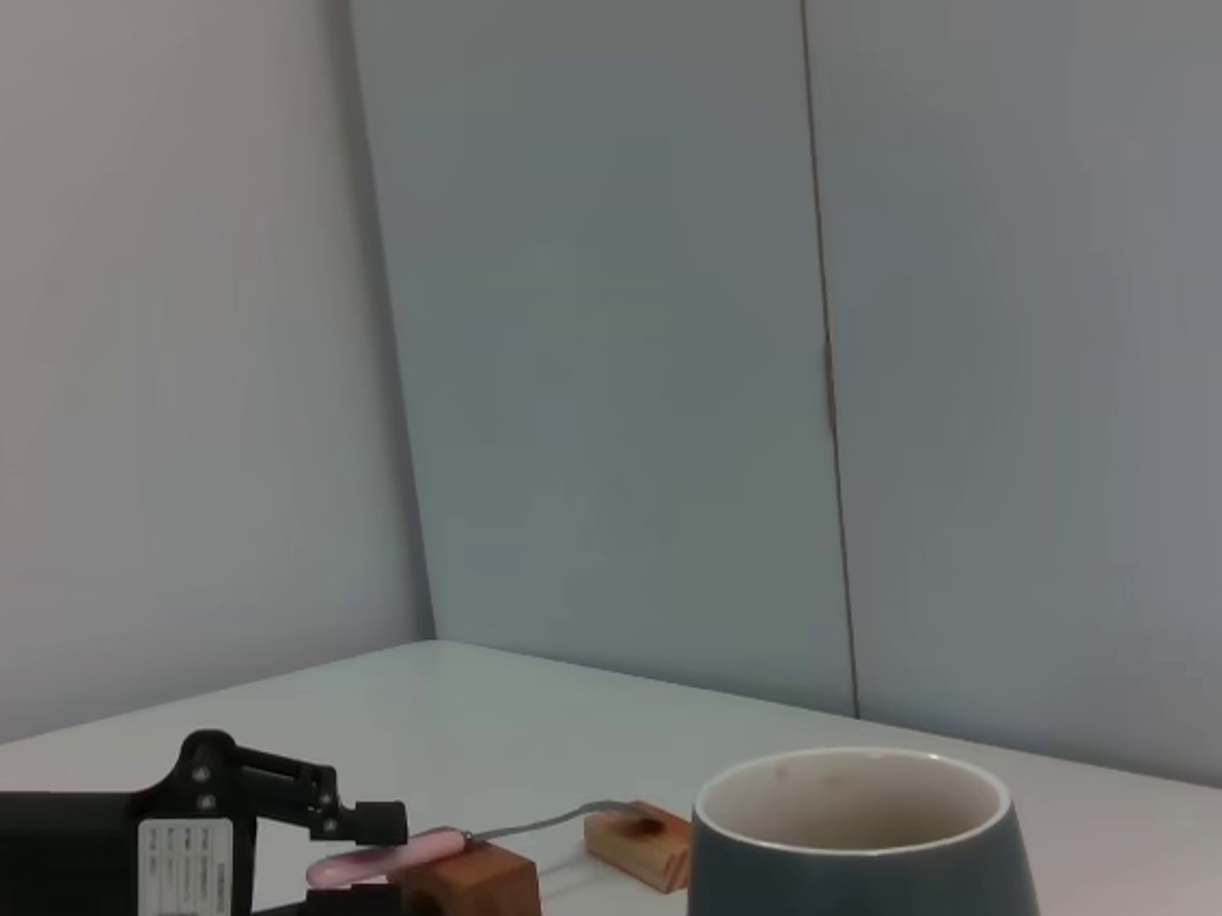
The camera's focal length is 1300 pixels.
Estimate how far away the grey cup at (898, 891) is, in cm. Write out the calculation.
Actual span ≈ 8.1 cm
Edge pixels: (688, 891), (1035, 891)
Span in pixels = 1035 − 688 = 347 px
Depth = focal length × actual span ÷ span in pixels = 1300 × 8.1 ÷ 347 = 30.3 cm
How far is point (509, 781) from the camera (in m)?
0.65
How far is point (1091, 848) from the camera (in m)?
0.50
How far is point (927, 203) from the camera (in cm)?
60.3
